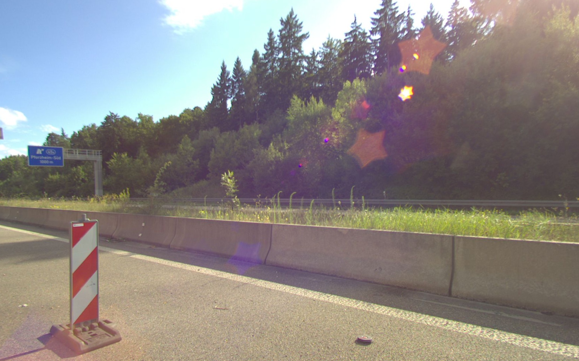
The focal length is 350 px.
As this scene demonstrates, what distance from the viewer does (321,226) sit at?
23.3ft

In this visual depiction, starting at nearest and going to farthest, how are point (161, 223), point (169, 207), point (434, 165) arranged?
point (161, 223), point (169, 207), point (434, 165)

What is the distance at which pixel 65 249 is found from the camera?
9.27 meters

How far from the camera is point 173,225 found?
949 centimetres

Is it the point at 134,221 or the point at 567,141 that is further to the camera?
the point at 567,141

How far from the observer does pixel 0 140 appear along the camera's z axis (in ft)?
98.0

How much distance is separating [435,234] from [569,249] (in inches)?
60.0

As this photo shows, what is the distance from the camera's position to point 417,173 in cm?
2953

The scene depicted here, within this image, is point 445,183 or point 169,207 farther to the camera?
point 445,183

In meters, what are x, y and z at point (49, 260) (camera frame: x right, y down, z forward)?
(-5.48, 1.77, 7.65)

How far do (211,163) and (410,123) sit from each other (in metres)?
29.1

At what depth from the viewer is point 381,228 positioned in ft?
20.4

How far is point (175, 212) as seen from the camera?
35.4 feet

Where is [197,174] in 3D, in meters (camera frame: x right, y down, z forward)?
(-14.72, -0.94, 55.16)

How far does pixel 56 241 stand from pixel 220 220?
6315 mm

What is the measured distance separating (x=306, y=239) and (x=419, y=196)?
870 inches

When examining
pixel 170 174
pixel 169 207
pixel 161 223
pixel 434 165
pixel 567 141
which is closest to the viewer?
pixel 161 223

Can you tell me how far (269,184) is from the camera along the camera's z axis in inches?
1359

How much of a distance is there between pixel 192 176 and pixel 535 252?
46369 mm

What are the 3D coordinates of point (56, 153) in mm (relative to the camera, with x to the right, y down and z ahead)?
(-36527, -4174, 52877)

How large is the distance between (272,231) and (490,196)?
22.1 meters

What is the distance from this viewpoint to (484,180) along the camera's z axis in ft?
78.5

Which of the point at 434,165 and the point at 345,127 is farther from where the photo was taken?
the point at 345,127
